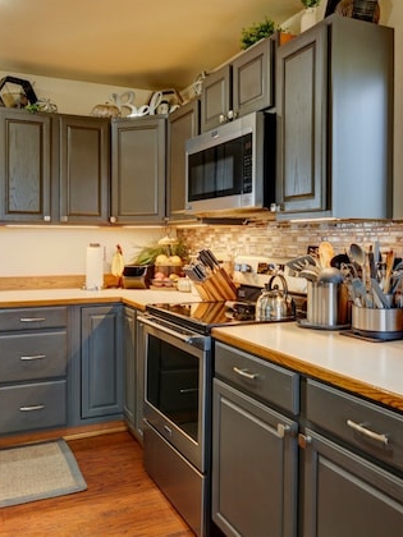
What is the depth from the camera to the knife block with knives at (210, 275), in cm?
294.5
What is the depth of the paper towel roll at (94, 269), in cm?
362.7
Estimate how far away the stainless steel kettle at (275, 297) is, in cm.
229.9
